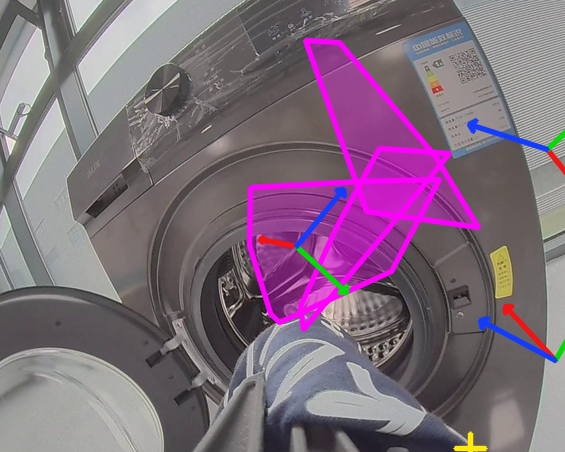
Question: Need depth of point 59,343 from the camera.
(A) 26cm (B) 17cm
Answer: (A)

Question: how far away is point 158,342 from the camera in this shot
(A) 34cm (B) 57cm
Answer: (A)

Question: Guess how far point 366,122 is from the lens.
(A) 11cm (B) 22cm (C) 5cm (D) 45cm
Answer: (B)

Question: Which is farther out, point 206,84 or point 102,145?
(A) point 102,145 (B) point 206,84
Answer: (A)

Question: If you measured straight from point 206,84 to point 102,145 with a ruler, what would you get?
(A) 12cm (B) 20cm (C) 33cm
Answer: (B)

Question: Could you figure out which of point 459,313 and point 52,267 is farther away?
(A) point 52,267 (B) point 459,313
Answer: (A)

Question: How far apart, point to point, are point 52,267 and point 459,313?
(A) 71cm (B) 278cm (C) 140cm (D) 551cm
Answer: (B)

